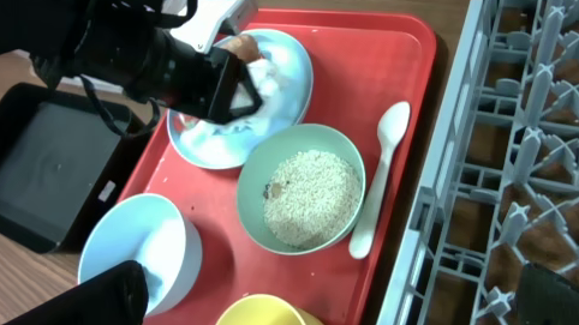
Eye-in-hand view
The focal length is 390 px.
Query: Is the target, the red tray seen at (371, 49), left or right of where the fingers are? Format: JSON
Result: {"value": "right"}
Query: how much left or right till im lined up with the pale-green bowl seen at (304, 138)
Measure in millimetres. Format: JSON Positive means right.
Result: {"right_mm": -28}
Query: Check the distance from my fingertips to the white spoon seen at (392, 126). Measure in millimetres. Format: JSON
Result: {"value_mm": 290}
Query: Along the direction of approach, how far does the pale-green bowl lie ahead of the tips, in millimetres? Format: JSON
Result: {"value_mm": 270}
